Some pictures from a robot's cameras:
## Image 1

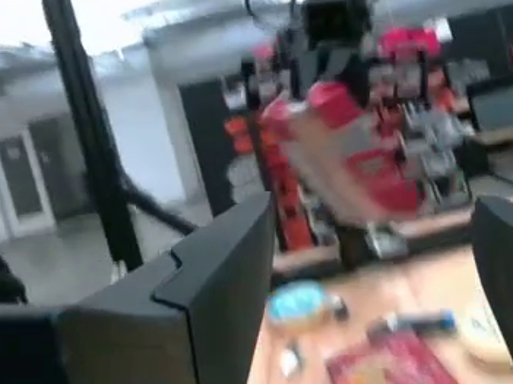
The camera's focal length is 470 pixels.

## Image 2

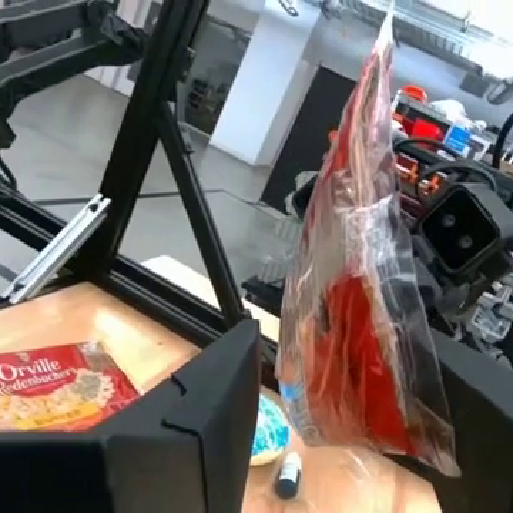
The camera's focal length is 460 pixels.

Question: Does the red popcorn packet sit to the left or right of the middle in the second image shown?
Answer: left

